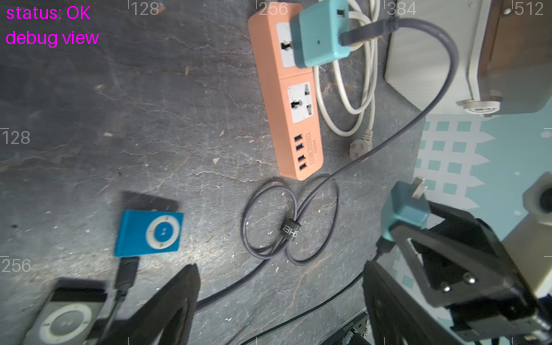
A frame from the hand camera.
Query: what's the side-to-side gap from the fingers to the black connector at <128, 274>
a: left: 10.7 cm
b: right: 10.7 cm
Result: a
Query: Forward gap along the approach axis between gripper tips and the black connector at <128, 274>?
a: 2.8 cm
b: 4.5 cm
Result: a
